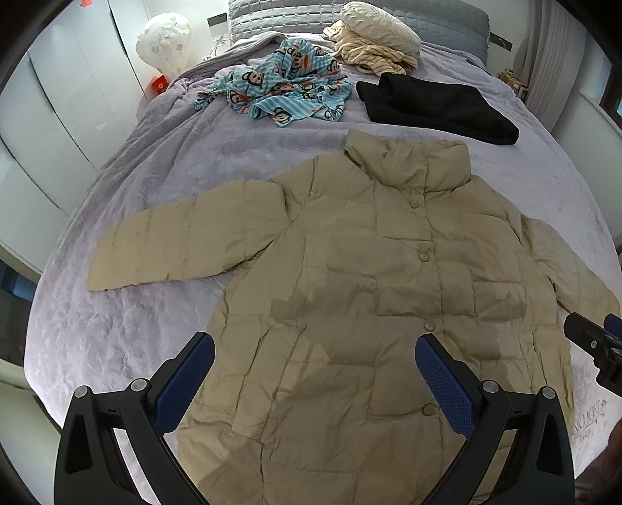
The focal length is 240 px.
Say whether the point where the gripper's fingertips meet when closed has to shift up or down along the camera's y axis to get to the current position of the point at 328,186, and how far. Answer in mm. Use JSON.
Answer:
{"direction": "up", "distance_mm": 160}

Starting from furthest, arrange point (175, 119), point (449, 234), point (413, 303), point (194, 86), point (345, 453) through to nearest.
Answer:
point (194, 86) > point (175, 119) > point (449, 234) > point (413, 303) > point (345, 453)

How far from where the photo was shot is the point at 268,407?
229mm

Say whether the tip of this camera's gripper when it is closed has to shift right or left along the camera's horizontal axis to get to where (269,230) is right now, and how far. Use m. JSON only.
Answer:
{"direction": "left", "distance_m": 0.060}

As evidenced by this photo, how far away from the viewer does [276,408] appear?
0.229 meters

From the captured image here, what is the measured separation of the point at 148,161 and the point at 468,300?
0.708m

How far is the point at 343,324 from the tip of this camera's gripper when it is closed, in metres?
0.150

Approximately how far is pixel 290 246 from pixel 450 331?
0.238 metres

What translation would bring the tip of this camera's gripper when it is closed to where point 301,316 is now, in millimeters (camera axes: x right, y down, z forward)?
(-13, 25, 153)

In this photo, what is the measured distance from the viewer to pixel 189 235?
0.344 meters

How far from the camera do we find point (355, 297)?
0.955ft

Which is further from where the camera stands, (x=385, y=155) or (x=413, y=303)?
(x=385, y=155)

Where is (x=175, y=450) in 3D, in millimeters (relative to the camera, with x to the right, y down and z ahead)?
(-179, 242, 207)

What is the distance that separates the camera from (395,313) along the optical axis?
27.7 centimetres

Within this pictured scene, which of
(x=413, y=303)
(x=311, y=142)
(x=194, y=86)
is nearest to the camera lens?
(x=413, y=303)

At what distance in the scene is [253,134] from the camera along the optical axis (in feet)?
1.539

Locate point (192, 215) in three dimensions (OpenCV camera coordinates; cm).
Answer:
(-20.2, -8.5, 36.5)

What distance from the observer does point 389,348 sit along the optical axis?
0.814 ft

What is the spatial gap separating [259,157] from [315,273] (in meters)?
0.290

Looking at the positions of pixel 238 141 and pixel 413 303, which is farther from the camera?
pixel 238 141

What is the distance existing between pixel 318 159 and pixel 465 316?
336 millimetres

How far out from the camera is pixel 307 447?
206 mm

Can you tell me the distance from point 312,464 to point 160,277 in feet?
1.082

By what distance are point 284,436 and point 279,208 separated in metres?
0.300

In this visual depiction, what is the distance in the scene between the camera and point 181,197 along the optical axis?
42.3cm

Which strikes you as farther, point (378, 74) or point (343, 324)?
point (378, 74)

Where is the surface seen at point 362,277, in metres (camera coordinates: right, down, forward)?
(0.063, 0.015, 0.305)
